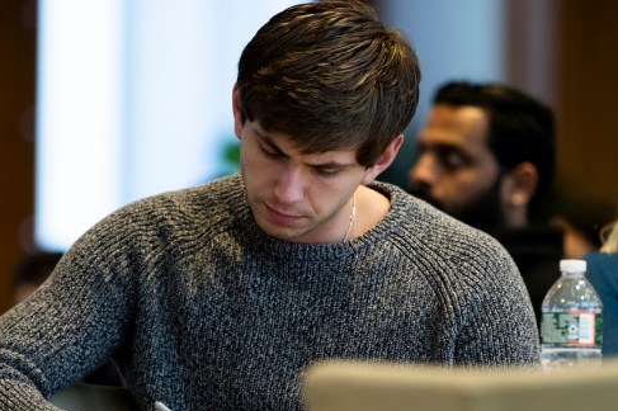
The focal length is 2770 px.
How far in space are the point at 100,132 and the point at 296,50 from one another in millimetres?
8499

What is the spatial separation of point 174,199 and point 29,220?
8.23 m

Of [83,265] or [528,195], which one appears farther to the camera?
[528,195]

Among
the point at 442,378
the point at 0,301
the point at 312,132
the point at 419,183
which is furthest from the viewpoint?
the point at 0,301

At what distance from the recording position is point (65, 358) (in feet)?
14.3

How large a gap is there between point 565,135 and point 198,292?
418 inches

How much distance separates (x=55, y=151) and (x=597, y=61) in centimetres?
365

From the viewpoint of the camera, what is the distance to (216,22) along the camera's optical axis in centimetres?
1305

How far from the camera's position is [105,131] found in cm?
1261

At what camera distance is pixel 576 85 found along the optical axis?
49.3ft

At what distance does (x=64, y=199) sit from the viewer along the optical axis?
12741mm

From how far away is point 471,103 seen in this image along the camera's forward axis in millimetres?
7868

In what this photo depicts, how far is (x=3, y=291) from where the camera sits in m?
13.0

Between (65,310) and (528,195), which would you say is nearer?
(65,310)

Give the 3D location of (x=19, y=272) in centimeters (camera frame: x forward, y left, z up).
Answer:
(978, 102, -24)

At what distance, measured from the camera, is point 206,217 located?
15.3 ft

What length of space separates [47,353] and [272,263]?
42 cm

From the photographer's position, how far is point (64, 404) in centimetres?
451

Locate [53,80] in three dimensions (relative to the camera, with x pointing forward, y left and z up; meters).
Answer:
(12.84, 1.18, 0.58)

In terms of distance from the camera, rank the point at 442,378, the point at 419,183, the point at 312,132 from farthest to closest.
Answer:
the point at 419,183, the point at 312,132, the point at 442,378

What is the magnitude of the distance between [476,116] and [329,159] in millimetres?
3721

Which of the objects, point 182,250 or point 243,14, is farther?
point 243,14

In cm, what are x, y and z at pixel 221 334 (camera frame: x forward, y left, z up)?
(448, 14, -21)
